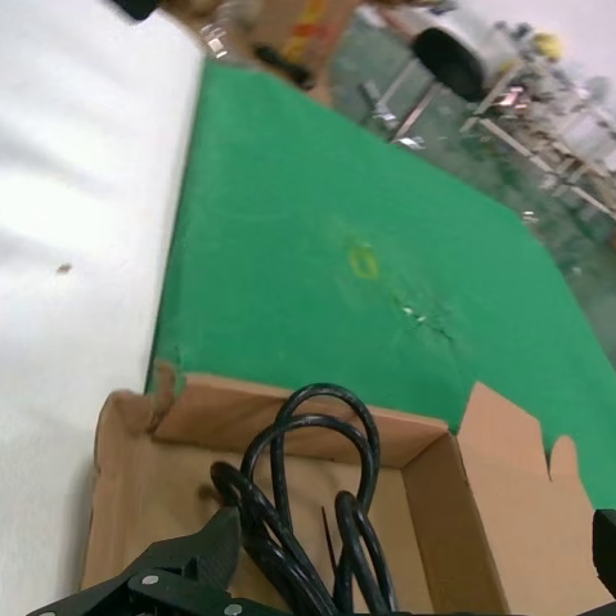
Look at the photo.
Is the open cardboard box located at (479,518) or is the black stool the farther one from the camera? black stool
